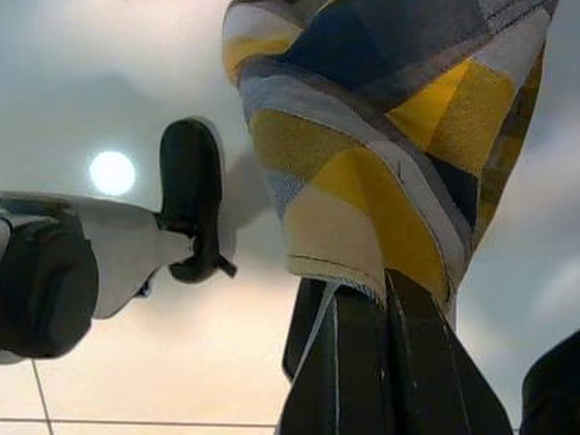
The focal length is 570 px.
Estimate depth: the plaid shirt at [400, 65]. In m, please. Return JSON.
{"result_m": 0.149}
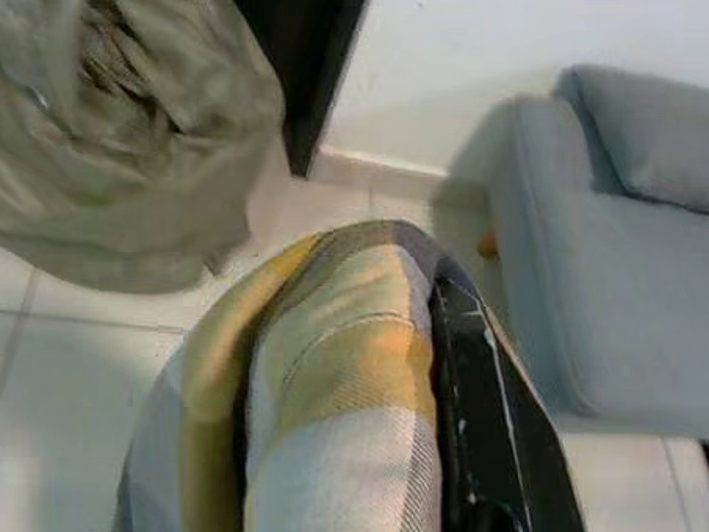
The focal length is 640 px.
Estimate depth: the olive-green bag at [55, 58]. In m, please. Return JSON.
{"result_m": 0.701}
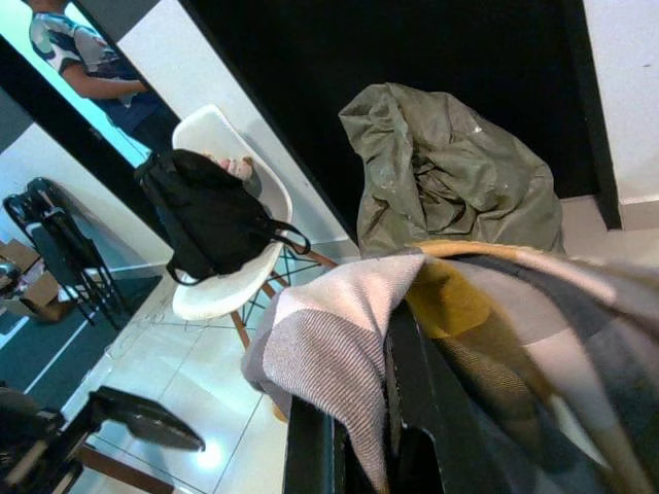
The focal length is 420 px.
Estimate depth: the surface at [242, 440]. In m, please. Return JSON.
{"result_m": 1.272}
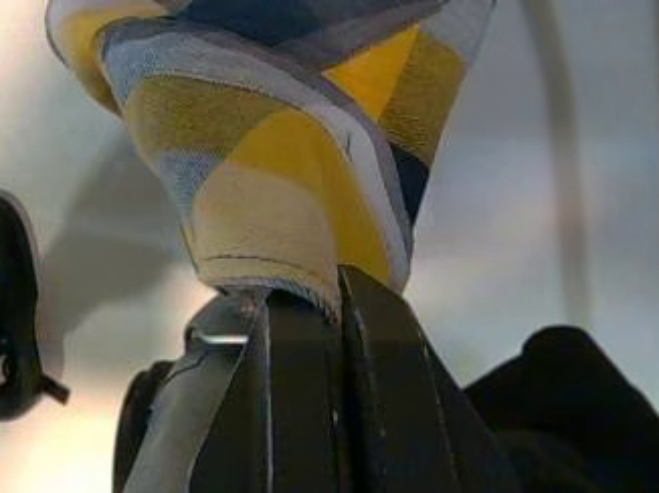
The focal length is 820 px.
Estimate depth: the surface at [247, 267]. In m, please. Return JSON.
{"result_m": 0.103}
